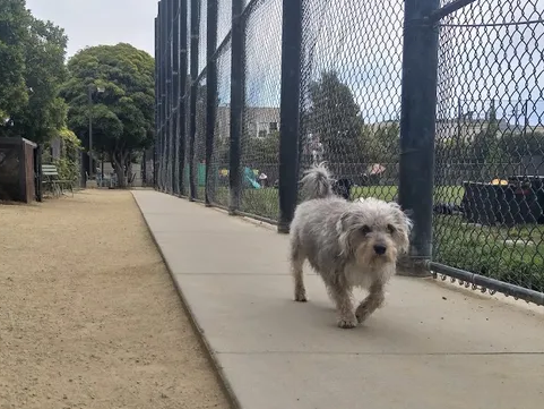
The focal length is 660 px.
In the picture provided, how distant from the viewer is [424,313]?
3739 mm

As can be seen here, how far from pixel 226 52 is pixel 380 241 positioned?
9.38 meters

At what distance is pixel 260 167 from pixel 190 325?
622 cm

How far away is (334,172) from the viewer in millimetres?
6457

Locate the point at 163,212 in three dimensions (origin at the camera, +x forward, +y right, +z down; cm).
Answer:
(1228, -204, 15)

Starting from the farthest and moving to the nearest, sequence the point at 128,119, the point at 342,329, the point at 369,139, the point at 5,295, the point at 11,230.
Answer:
the point at 128,119 → the point at 11,230 → the point at 369,139 → the point at 5,295 → the point at 342,329

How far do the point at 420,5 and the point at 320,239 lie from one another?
1.93 m

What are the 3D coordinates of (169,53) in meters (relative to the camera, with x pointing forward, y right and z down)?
(24.57, -3.85, -5.62)

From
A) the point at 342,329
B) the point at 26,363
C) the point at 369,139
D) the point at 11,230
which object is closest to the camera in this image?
the point at 26,363

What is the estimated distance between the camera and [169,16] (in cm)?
2441

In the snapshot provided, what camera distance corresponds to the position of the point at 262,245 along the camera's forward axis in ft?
22.8

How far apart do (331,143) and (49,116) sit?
42.1ft

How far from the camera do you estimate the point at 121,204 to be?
18144 millimetres

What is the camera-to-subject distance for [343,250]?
341 cm

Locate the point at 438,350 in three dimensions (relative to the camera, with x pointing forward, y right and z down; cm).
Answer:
(297, 73, 65)

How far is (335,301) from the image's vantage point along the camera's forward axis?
3.53 meters

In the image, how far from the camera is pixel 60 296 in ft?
14.4

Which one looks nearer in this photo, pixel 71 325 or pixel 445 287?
pixel 71 325

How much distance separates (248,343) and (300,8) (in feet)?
17.8

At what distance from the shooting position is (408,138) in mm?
4645

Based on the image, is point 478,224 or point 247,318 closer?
point 247,318

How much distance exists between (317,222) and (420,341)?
1013 millimetres

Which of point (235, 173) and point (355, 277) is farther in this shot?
point (235, 173)
